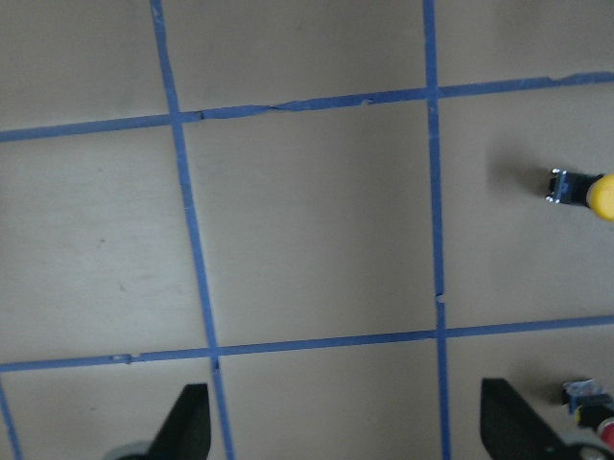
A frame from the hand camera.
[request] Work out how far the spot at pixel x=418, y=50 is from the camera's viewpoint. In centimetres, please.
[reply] 40.0 centimetres
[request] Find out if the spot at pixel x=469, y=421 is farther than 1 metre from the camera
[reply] Nope
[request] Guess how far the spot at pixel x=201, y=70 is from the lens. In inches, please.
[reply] 16.0 inches
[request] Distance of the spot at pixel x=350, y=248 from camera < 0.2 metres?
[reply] Nope
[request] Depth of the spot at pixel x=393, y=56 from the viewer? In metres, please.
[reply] 0.401 metres
